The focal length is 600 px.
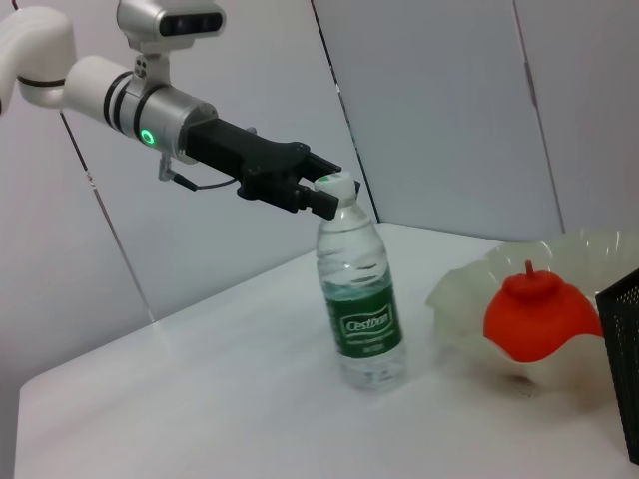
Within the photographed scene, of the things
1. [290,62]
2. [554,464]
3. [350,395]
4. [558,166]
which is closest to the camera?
[554,464]

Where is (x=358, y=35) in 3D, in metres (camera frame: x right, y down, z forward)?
(0.046, -0.290, 0.856)

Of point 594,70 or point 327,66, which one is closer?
point 594,70

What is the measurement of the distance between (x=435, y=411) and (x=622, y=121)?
0.311 metres

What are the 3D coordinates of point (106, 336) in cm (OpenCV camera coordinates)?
(-32.2, 14.0, 89.2)

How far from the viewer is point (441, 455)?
420 mm

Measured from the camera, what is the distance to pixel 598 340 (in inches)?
15.58

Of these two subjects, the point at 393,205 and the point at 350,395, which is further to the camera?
the point at 393,205

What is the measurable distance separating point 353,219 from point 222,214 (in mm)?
476

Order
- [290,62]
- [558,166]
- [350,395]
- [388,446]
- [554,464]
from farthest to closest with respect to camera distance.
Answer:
1. [290,62]
2. [558,166]
3. [350,395]
4. [388,446]
5. [554,464]

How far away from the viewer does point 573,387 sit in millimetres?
434

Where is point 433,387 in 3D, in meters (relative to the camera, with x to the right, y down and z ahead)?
(0.089, 0.122, 0.503)

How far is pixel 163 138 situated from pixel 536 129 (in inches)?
15.10

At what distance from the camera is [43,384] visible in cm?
81.2

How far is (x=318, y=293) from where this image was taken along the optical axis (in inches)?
31.48

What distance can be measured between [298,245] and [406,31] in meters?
0.379

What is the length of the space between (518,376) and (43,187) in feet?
2.185

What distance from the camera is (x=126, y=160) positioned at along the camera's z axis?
34.05 inches

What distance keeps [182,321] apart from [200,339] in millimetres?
97

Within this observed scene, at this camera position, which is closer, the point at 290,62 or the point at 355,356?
the point at 355,356

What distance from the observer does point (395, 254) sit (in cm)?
84.3

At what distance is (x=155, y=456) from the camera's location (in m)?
0.546

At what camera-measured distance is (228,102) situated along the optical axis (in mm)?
901
